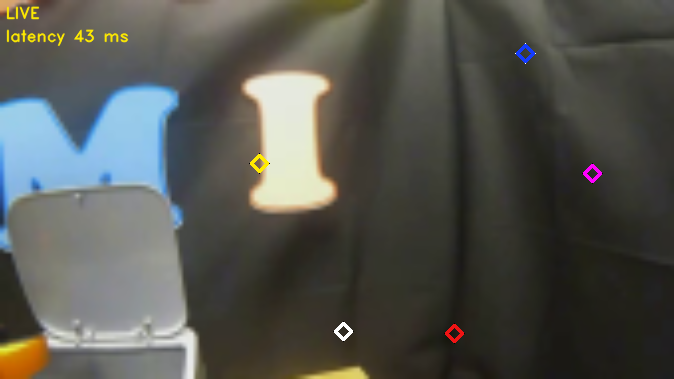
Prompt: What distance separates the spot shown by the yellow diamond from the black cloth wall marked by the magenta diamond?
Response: 579 millimeters

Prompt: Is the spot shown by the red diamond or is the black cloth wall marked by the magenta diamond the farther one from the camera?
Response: The spot shown by the red diamond

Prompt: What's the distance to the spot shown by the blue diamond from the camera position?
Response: 590 millimeters

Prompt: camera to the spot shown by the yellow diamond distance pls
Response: 635 millimeters

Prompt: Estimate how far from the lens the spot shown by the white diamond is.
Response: 715 millimeters

